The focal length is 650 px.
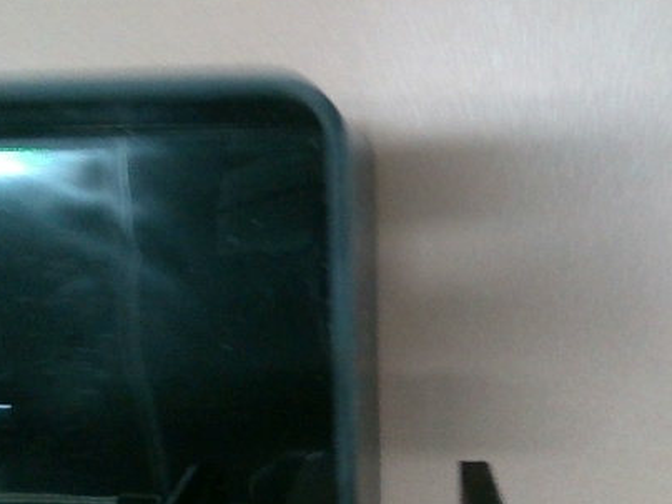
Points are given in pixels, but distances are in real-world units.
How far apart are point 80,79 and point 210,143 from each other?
66mm

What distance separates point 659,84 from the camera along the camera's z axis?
0.656 ft

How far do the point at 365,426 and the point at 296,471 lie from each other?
0.101ft

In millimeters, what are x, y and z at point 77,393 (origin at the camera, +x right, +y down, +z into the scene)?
(-91, 50, 233)

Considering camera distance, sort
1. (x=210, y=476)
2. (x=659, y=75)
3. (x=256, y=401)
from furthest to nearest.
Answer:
1. (x=256, y=401)
2. (x=659, y=75)
3. (x=210, y=476)

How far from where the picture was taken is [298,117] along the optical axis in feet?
0.677

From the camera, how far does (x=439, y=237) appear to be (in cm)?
22.5

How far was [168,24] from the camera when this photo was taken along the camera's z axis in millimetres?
229

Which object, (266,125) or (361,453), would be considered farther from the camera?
(361,453)

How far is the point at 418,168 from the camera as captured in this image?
222 mm

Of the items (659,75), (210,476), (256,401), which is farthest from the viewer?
(256,401)

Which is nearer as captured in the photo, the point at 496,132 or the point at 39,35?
the point at 496,132

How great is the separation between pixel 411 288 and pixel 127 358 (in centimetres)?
10.3

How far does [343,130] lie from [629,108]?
9.5 centimetres

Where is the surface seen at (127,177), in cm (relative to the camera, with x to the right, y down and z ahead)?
(-6.8, -2.5, 21.6)

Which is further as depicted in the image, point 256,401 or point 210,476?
point 256,401

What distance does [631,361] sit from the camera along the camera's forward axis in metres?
0.218

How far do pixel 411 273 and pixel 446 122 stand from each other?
0.054 meters

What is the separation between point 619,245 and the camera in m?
0.212

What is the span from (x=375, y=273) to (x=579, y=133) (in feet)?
0.280

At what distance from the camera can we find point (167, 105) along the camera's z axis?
0.665 ft

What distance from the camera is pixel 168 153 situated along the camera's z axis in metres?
0.212

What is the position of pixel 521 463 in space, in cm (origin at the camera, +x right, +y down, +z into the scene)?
(6.9, 7.9, 23.4)
